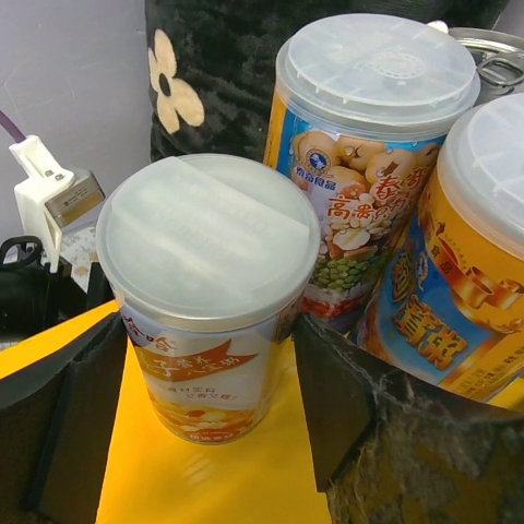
Does the tall can @ column 373, row 87 fall inside the right half of the frame?
Yes.

Sweeping the gripper from the image's left edge toward its right edge, which object does it meet first, the small can @ column 463, row 310 or the tall can @ column 373, row 87?
The tall can.

